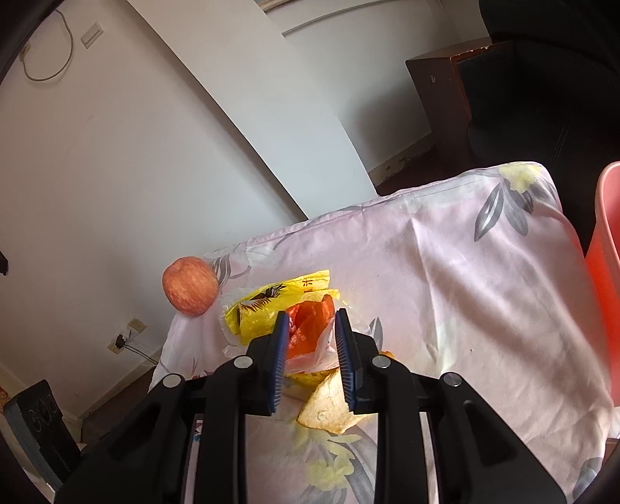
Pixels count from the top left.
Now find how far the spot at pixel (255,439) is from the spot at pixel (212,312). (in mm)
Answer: Looks like 187 millimeters.
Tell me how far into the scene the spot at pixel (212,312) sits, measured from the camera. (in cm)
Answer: Somewhere near 30.1 centimeters.
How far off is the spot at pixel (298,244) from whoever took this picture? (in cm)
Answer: Somewhere near 27.6 centimeters.
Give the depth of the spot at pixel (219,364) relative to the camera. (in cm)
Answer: Its depth is about 23.3 centimeters.
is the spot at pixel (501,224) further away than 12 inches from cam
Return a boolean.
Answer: false
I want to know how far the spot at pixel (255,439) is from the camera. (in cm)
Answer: 15.5 centimeters, roughly.
